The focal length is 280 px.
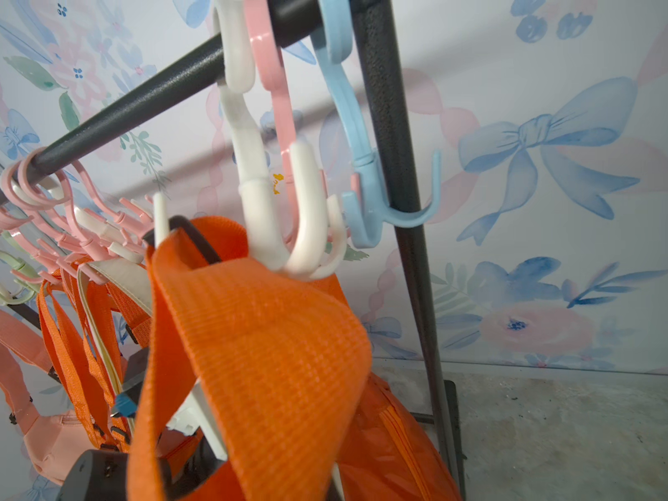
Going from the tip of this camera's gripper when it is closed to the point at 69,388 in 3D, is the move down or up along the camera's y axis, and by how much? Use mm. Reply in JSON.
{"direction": "down", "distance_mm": 130}

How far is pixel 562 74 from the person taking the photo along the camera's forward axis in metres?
0.31

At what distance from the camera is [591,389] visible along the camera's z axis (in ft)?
1.66

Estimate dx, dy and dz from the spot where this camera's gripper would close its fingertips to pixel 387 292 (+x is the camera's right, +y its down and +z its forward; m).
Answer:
(0.106, 0.021, 0.438)

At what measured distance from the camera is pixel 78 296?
273mm

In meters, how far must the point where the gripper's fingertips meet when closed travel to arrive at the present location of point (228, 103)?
0.12

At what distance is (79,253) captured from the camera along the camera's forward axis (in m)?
0.26

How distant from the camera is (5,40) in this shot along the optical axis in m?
0.38

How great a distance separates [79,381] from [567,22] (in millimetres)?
647

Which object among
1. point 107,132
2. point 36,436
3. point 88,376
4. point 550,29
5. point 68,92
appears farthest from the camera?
point 36,436

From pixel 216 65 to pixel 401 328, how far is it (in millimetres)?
543

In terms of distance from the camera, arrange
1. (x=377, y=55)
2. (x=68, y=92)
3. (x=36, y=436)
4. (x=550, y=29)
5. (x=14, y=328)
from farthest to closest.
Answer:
(x=36, y=436) → (x=68, y=92) → (x=14, y=328) → (x=550, y=29) → (x=377, y=55)

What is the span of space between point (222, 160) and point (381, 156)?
1.262 feet

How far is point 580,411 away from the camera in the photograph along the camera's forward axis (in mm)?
489

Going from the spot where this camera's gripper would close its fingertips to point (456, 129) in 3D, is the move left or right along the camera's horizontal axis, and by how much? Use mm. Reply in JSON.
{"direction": "right", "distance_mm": 154}

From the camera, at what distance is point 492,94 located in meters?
0.33

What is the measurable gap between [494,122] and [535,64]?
0.179 ft

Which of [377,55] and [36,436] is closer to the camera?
[377,55]

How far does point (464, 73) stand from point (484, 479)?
1.129 ft

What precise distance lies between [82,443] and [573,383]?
914 mm

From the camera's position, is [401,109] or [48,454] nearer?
[401,109]

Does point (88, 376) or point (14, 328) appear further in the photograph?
point (14, 328)

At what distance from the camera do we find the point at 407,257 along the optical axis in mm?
165

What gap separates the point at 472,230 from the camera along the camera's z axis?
0.43 m

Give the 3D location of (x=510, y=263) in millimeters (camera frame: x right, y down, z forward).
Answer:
(251, 17, 445)

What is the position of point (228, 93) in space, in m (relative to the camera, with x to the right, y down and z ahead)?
(-0.047, -0.064, 0.118)

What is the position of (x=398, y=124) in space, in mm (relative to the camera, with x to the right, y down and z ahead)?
(26, -49, 122)
